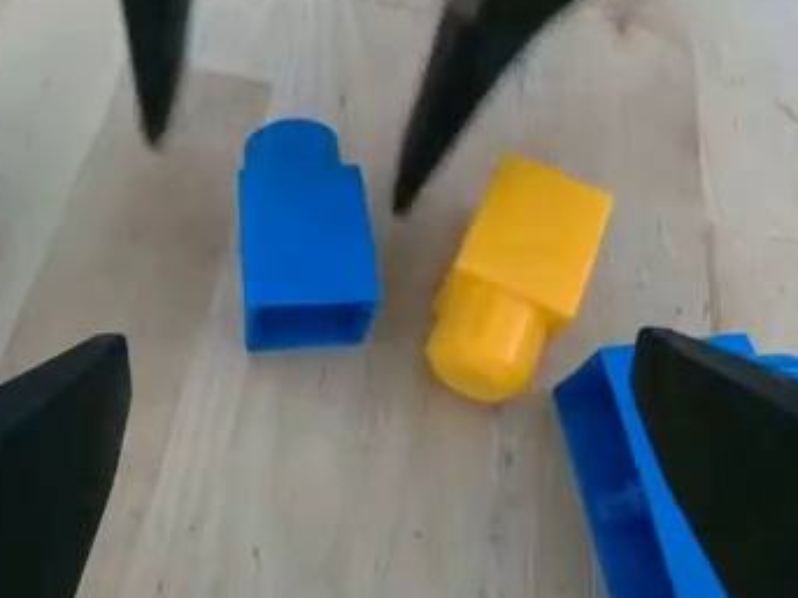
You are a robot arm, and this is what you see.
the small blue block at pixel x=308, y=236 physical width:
3.3 centimetres.
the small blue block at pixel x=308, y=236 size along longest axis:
6.2 centimetres.
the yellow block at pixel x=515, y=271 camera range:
18.8 centimetres.
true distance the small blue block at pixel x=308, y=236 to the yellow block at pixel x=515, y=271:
5.2 centimetres.
